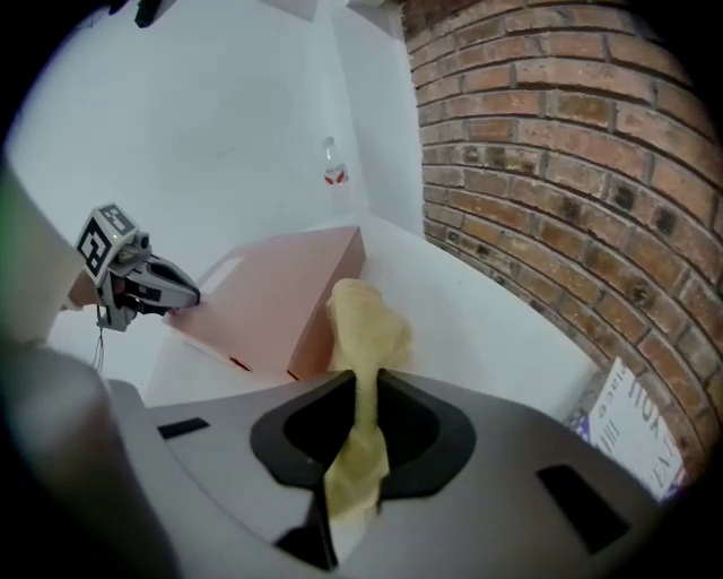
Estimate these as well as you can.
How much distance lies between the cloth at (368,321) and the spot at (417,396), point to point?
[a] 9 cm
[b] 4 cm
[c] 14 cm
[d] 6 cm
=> [d] 6 cm
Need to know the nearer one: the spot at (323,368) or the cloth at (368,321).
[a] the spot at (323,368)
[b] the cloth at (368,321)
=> [b] the cloth at (368,321)
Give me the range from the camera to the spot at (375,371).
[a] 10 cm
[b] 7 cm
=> [a] 10 cm
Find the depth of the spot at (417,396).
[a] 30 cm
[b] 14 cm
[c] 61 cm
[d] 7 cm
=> [d] 7 cm
